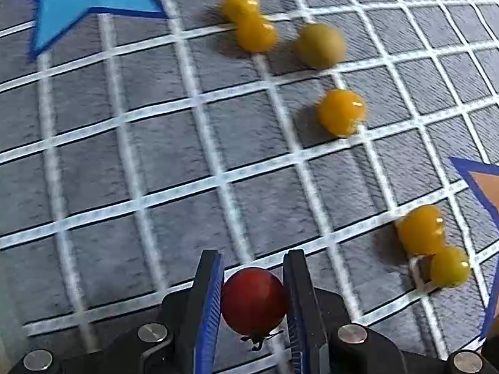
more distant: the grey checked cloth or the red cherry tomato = grey checked cloth
